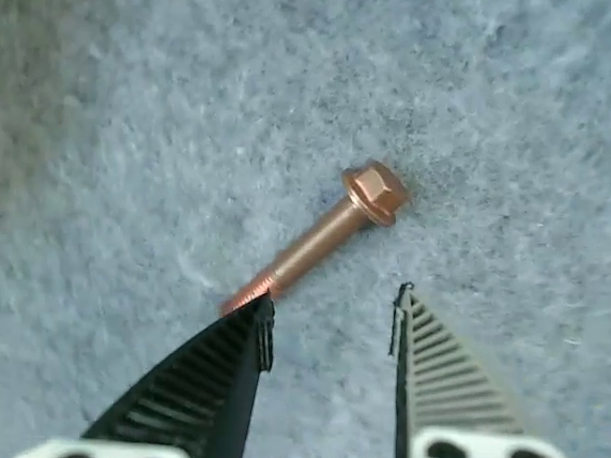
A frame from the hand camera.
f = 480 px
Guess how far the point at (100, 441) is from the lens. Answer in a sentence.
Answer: From where the picture was taken, the point at (100, 441) is about 0.078m away.
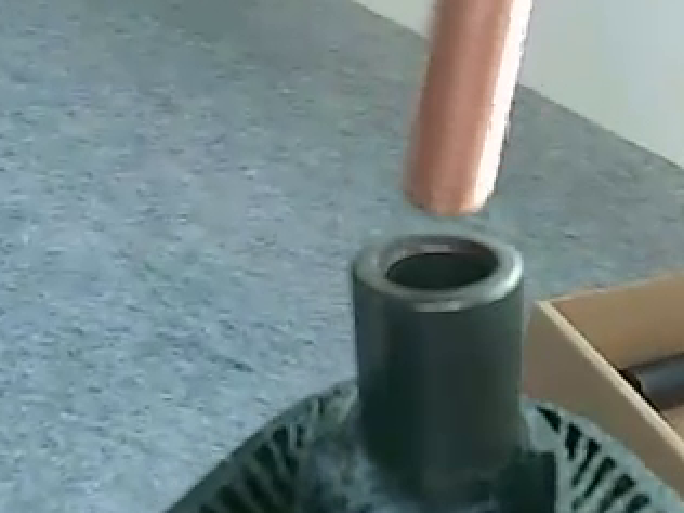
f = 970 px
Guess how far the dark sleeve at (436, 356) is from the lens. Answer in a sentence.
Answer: From where the picture was taken, the dark sleeve at (436, 356) is about 0.098m away.
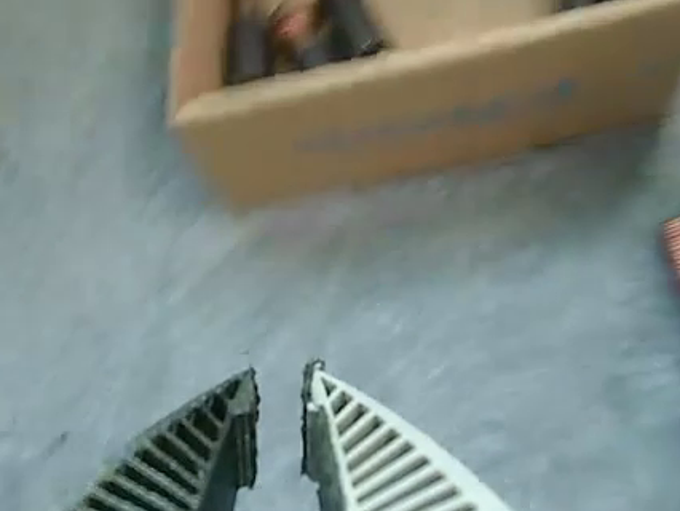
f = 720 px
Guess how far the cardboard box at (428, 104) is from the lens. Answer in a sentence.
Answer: From where the picture was taken, the cardboard box at (428, 104) is about 0.221m away.
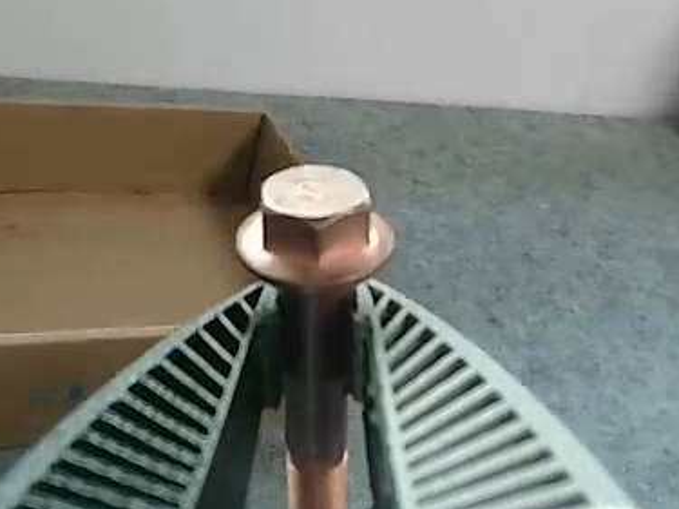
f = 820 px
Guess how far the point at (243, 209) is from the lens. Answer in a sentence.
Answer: From where the picture was taken, the point at (243, 209) is about 0.418m away.
